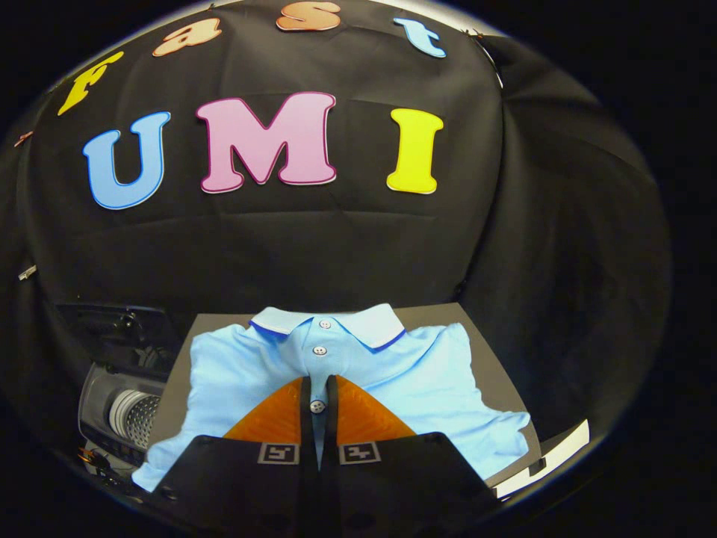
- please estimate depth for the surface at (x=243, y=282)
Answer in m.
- approximately 0.681 m
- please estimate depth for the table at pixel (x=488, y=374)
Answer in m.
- approximately 0.255 m
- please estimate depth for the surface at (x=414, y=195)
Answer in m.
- approximately 0.677 m
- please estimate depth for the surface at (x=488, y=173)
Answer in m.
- approximately 0.668 m
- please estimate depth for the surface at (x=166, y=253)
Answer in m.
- approximately 0.554 m
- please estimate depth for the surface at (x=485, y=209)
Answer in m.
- approximately 0.739 m
